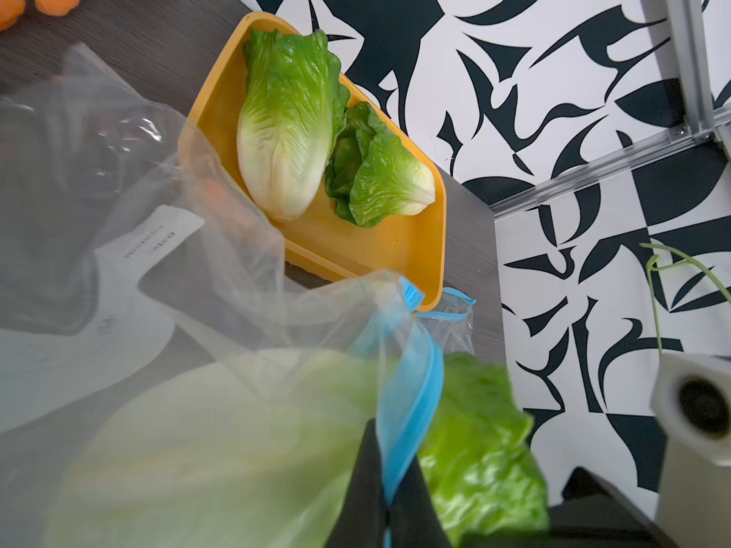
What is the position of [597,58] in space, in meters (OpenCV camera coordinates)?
(0.366, -0.320, 0.454)

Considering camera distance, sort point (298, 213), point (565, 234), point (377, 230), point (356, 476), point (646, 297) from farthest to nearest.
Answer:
point (565, 234), point (646, 297), point (377, 230), point (298, 213), point (356, 476)

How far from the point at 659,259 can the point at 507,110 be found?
38.8 cm

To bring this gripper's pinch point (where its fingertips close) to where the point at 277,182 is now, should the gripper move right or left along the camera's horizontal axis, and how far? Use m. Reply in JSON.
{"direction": "left", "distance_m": 0.094}

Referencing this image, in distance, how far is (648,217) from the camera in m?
0.573

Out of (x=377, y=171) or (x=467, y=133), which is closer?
(x=377, y=171)

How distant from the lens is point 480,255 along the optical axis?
701 millimetres

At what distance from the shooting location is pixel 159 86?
314mm

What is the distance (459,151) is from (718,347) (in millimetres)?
548

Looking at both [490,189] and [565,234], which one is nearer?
[565,234]

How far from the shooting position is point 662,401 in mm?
125

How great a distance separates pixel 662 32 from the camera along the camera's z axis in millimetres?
411

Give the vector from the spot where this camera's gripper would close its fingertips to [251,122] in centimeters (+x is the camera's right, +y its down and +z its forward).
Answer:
(-11.7, -18.7, 20.6)

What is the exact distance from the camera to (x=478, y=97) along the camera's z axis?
53.4cm

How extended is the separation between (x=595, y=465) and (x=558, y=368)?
0.551ft

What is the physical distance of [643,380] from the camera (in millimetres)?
531

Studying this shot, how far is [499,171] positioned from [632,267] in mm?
327

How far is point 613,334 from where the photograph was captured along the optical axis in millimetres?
579

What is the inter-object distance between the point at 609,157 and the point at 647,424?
19.56 inches

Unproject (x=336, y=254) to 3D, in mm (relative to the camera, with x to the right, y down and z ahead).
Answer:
(-38, -27, 420)

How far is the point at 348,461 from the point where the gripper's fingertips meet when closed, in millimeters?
62

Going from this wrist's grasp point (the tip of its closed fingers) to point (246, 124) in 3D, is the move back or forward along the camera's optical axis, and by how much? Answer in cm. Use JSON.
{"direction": "forward", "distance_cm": 20.8}

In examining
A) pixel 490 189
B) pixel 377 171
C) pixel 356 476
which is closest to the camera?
pixel 356 476

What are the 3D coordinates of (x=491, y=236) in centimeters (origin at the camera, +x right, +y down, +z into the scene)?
(32.5, -9.1, 76.6)

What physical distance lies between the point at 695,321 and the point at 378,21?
0.688 m

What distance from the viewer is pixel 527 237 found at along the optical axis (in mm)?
752
